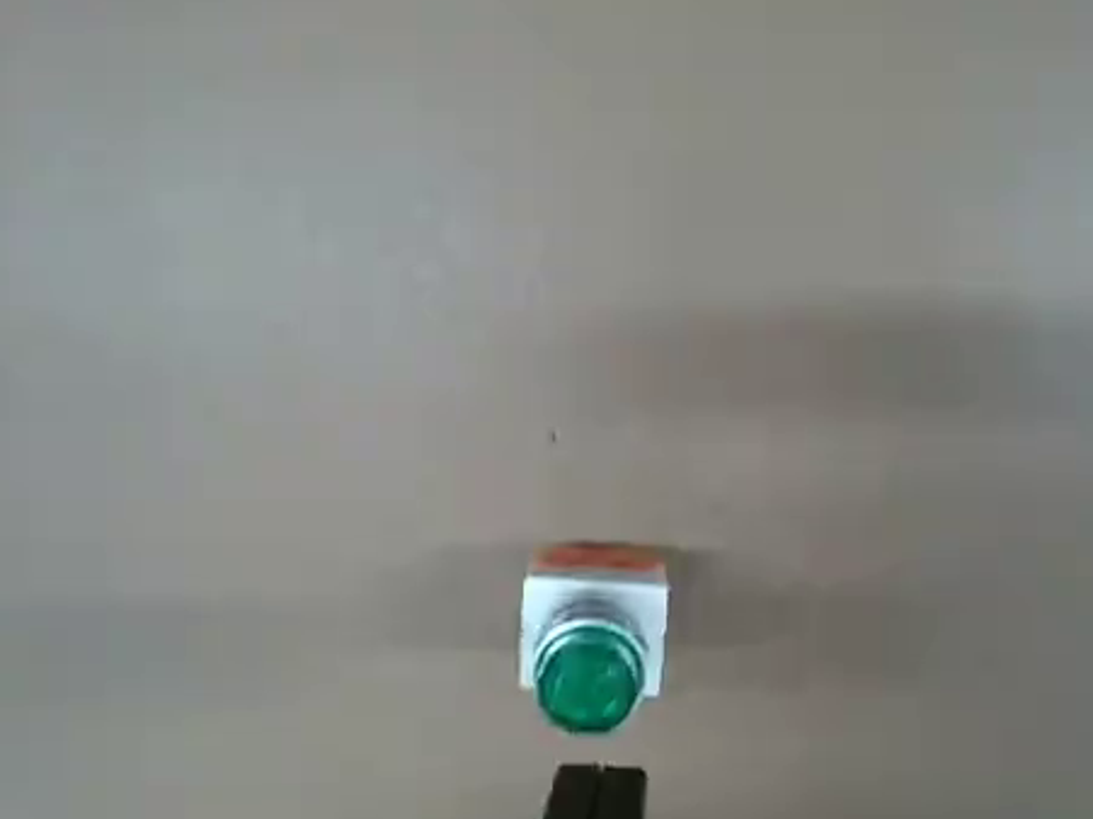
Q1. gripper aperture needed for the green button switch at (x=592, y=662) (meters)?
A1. 0.024 m.

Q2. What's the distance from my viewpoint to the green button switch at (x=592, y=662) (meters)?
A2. 0.212 m.

